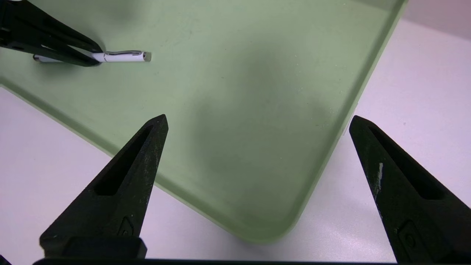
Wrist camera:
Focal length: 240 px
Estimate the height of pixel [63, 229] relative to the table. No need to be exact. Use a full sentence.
Measured up from the table, pixel [63, 229] is at 15 cm.

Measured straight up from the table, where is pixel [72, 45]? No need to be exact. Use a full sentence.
Pixel [72, 45] is 3 cm above the table.

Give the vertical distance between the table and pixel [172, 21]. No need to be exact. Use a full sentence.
Pixel [172, 21] is 0 cm above the table.

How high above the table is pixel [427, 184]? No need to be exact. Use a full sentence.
Relative to the table, the height of pixel [427, 184] is 12 cm.

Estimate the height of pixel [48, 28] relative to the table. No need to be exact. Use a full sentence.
Measured up from the table, pixel [48, 28] is at 5 cm.

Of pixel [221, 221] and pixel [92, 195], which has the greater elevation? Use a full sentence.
The one that's higher is pixel [92, 195].

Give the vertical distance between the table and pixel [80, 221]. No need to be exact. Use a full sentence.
Pixel [80, 221] is 15 cm above the table.

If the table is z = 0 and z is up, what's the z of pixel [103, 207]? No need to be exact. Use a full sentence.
Measured up from the table, pixel [103, 207] is at 14 cm.

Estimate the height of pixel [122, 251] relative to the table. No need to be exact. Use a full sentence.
Measured up from the table, pixel [122, 251] is at 15 cm.

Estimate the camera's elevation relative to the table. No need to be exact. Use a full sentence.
The lens's height over the table is 20 cm.

